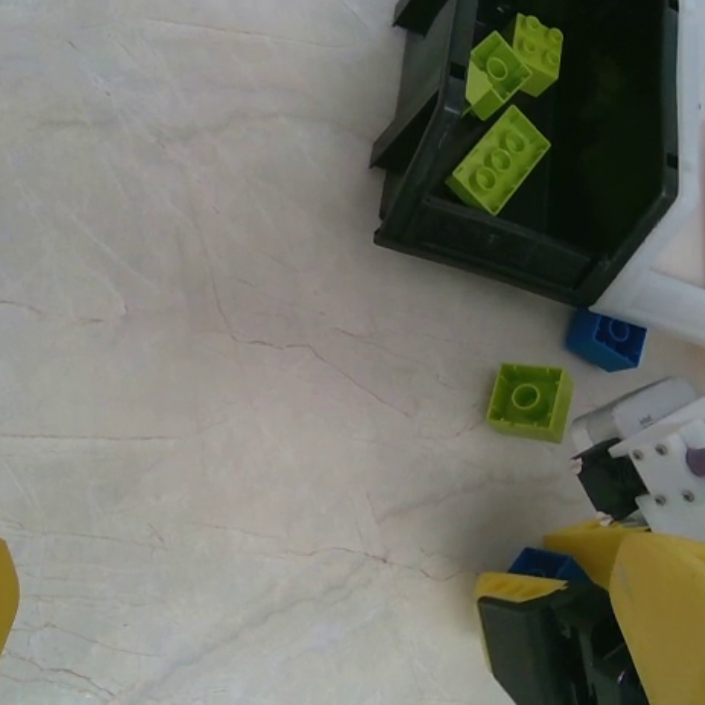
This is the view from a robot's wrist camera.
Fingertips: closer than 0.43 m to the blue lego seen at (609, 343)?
yes
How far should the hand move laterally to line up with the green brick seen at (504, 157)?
0.105 m right, roughly.
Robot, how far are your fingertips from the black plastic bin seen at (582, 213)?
The fingertips are 0.277 m from the black plastic bin.
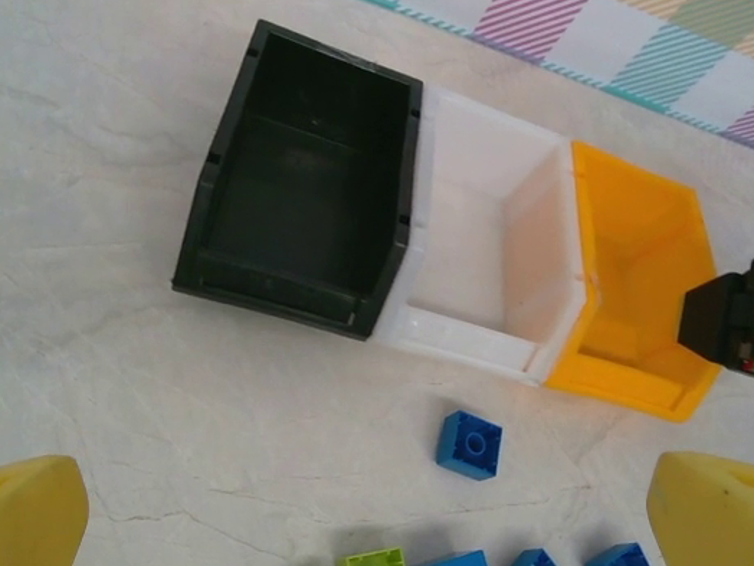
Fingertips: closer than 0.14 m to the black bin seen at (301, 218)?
no
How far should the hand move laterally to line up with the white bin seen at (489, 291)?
0.098 m right, roughly.
